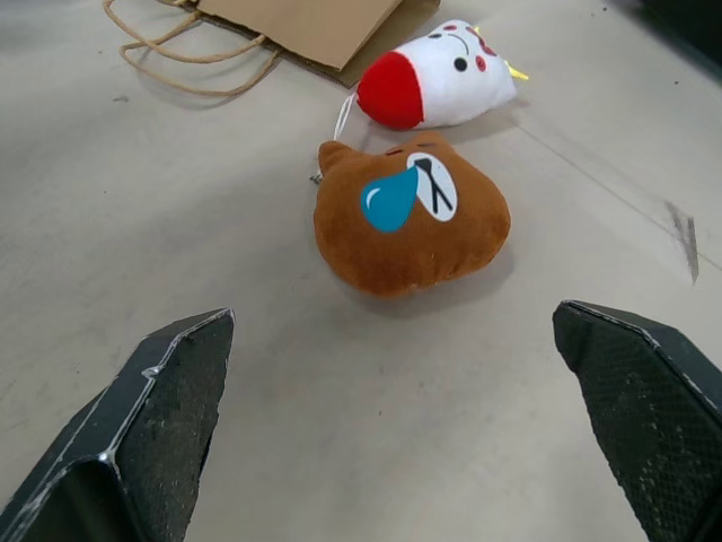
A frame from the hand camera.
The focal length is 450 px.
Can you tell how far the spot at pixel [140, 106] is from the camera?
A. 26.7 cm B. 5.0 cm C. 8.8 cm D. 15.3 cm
A
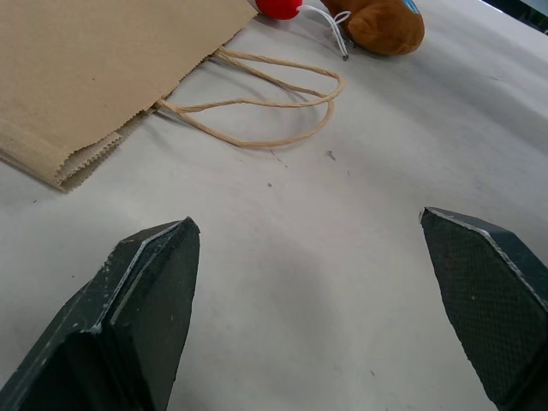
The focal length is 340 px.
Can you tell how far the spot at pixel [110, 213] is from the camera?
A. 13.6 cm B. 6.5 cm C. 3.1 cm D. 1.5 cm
A
